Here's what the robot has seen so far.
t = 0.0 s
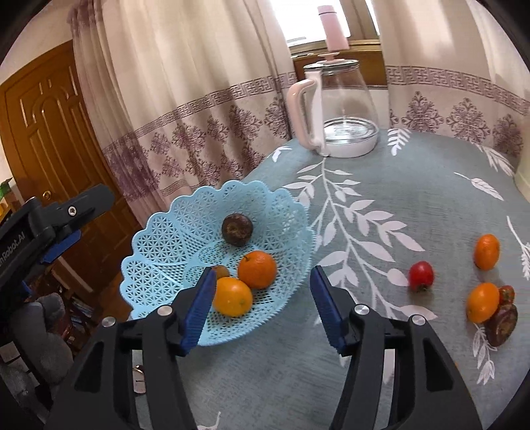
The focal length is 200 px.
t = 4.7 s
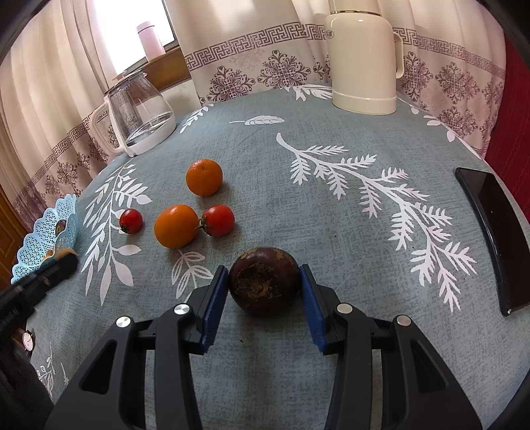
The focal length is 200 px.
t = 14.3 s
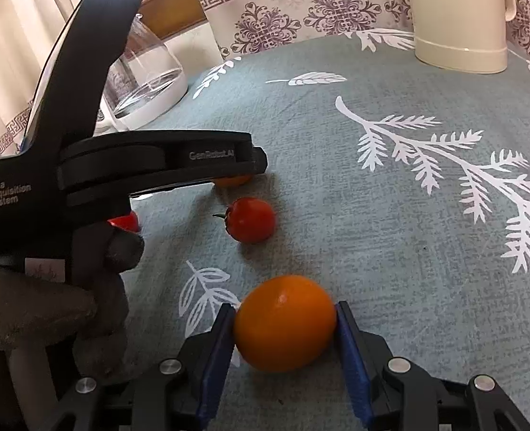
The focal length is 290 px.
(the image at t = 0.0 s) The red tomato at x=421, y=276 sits 14.0 cm from the camera.
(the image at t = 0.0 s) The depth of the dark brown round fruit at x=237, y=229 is 24.8 cm.
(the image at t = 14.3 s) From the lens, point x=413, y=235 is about 13.4 cm away.
